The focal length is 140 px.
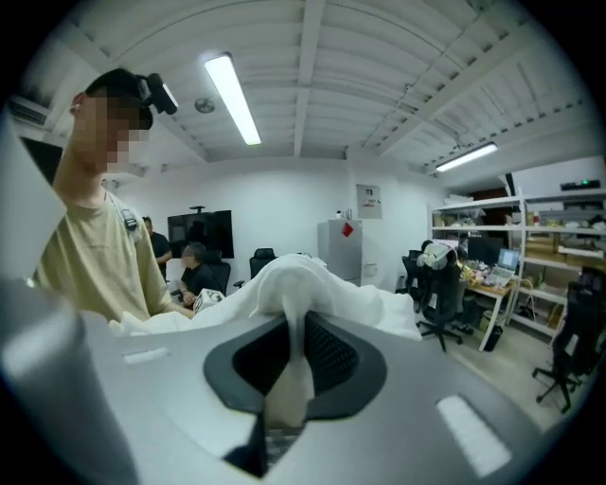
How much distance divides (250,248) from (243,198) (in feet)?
2.532

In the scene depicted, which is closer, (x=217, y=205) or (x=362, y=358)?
(x=362, y=358)

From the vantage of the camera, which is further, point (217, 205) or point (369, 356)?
point (217, 205)

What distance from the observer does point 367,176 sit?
217.5 centimetres

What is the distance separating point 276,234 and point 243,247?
527 millimetres

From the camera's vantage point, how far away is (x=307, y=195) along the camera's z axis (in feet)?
6.881

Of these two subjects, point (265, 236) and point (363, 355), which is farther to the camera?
point (265, 236)

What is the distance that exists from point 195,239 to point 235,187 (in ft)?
3.248

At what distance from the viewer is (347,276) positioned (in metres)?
1.644

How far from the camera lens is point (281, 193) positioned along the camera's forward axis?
206.7cm

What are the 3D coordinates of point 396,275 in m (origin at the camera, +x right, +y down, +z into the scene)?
(1.551, 0.583, 2.127)

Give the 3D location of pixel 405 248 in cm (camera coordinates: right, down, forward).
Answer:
(175.8, 13.7, 216.5)

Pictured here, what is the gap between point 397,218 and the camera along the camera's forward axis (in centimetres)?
218.3

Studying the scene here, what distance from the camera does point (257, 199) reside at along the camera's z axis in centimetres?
203.0

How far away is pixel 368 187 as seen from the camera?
2.165m

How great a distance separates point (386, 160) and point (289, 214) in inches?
82.54

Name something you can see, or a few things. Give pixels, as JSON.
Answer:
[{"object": "white pillow", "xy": [312, 284]}]

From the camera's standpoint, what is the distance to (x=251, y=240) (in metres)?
1.987
